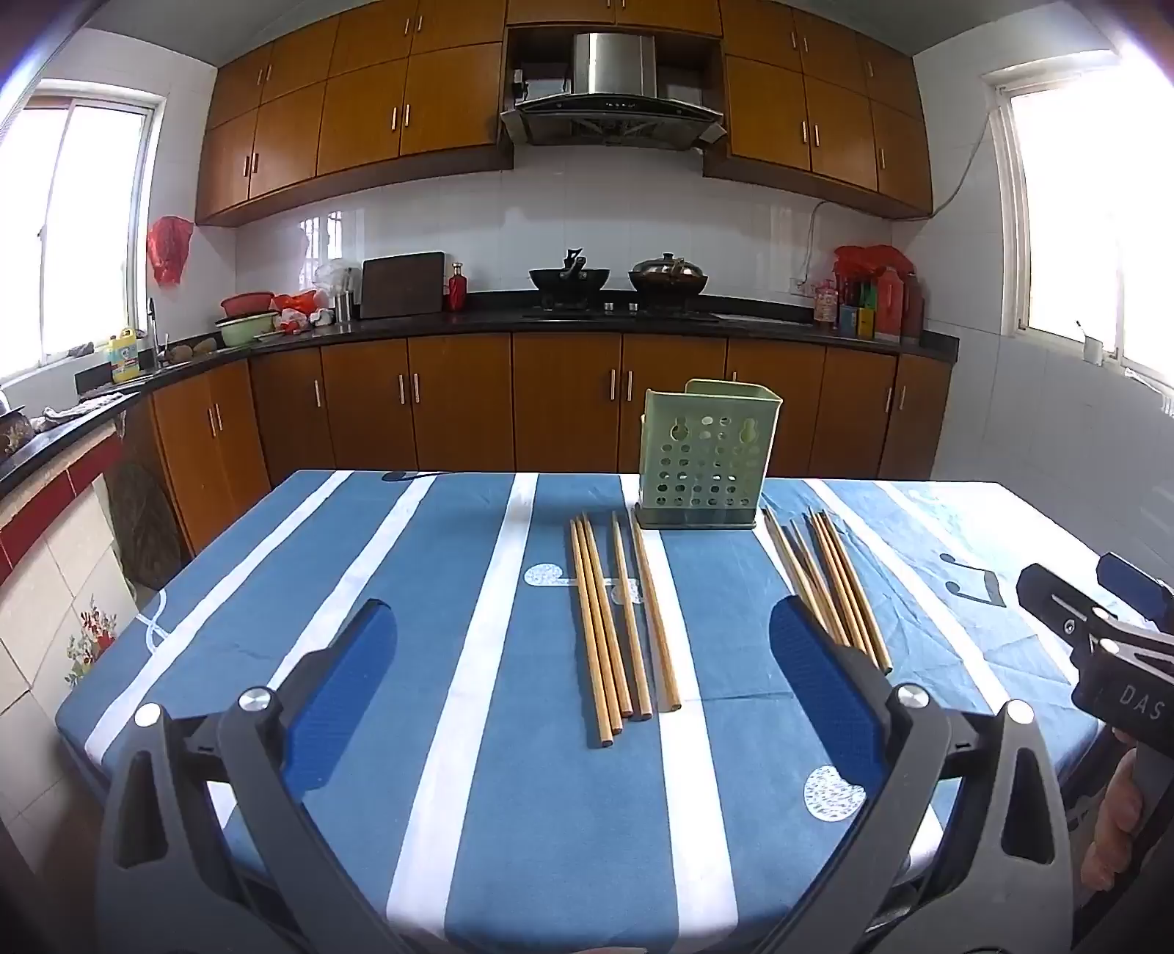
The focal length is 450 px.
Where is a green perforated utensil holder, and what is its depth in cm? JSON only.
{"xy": [706, 439], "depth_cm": 42.4}
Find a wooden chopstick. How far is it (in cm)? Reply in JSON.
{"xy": [617, 538], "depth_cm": 43.7}
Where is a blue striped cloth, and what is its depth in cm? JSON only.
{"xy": [475, 806], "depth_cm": 18.5}
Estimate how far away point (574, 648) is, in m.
0.30
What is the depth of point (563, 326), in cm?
148.5
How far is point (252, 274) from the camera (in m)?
1.83
